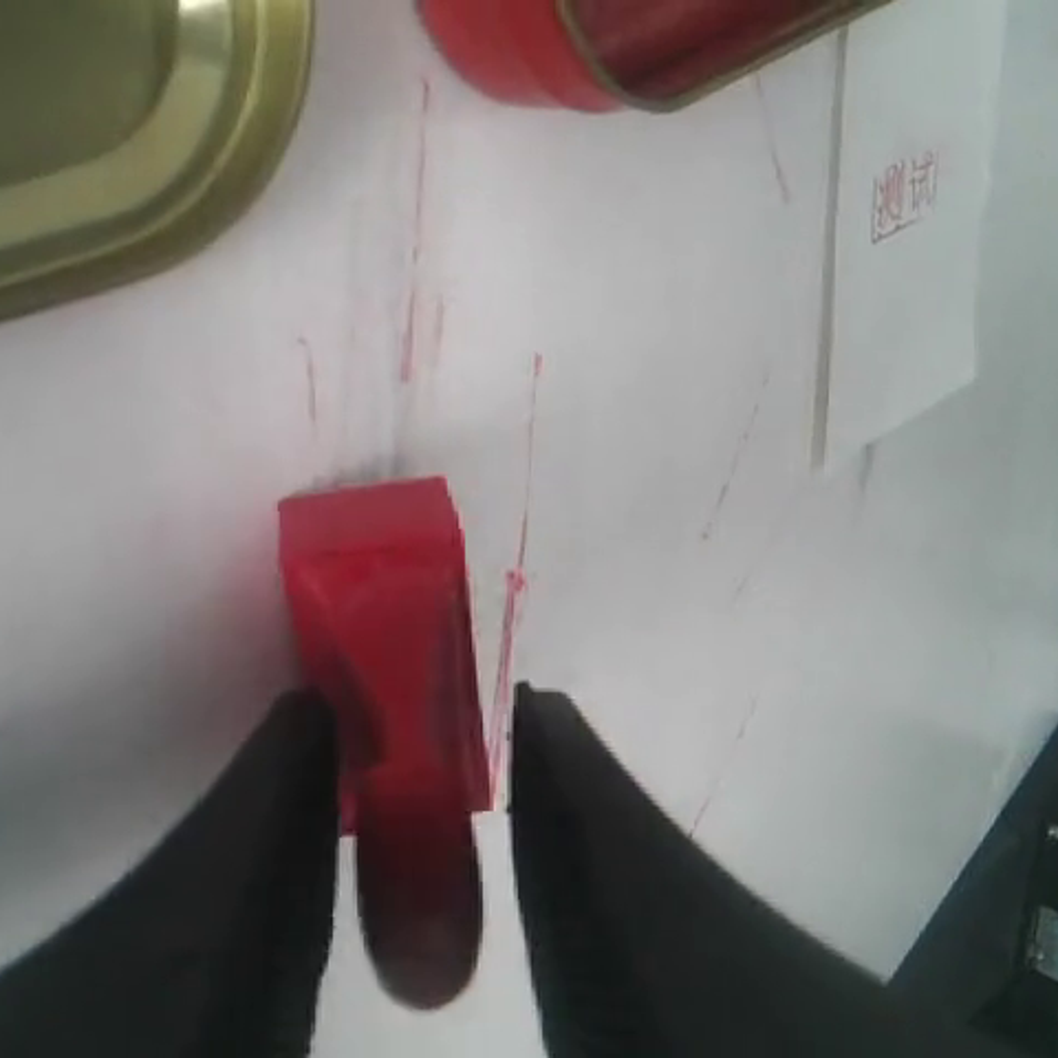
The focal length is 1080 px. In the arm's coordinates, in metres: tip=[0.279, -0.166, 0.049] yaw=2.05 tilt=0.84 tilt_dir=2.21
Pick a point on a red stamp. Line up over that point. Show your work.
Red stamp: at (904, 192)
Going straight down, the gripper lands at: (423, 769)
Offset right in the image ~ 0.205 m
Offset up in the image ~ 0.065 m
Image right, in the arm's axes = (cos(yaw), sin(yaw)) = (cos(2.05), sin(2.05)) = (-0.461, 0.887)
Image up, in the arm's axes = (-sin(yaw), cos(yaw)) = (-0.887, -0.461)
Move = offset right * image right + offset up * image up = 0.205 * (-0.461, 0.887) + 0.065 * (-0.887, -0.461) = (-0.152, 0.152) m
New position = tip + move = (0.279, -0.166) + (-0.152, 0.152) = (0.127, -0.014) m
Length of the move = sqrt((-0.152)**2 + 0.152**2) = 0.215 m
Lined up already (within 0.02 m)? 0.215 >= 0.02, so no
